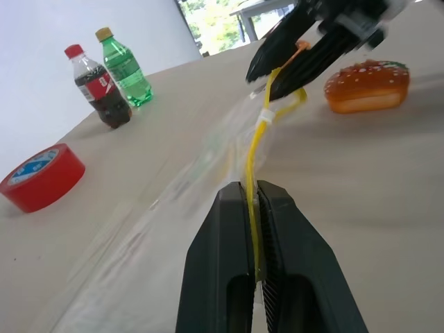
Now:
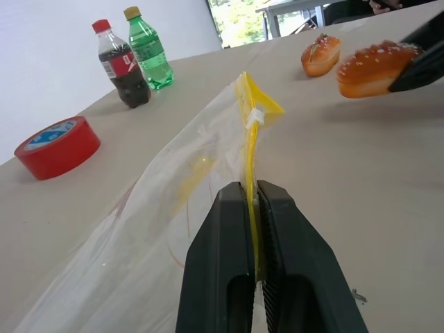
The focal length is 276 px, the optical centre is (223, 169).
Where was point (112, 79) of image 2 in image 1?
[91, 102]
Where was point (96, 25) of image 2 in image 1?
[68, 51]
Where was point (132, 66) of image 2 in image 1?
[110, 87]
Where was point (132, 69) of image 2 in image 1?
[109, 90]
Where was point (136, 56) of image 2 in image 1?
[112, 76]
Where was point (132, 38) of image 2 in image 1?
[107, 59]
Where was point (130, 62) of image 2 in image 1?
[107, 83]
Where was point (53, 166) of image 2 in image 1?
[40, 197]
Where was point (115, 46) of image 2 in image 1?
[90, 70]
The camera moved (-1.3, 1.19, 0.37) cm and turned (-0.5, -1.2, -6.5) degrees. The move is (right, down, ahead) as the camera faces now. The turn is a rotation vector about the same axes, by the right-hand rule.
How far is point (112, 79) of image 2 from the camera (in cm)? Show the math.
In image 1: (91, 102)
Lens distortion: small
Without the rotation = (91, 102) rotated by (0.5, 1.2, 6.5) degrees = (106, 86)
Shift in y = 86 - 79 = 7 px, too small to triangulate
Depth by eye: about 51.8 cm
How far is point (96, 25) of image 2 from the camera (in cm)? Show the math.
In image 1: (68, 51)
Lens distortion: small
Without the rotation = (68, 51) rotated by (0.5, 1.2, 6.5) degrees = (89, 33)
Shift in y = 33 - 25 = 8 px, too small to triangulate
Depth by eye: about 46.9 cm
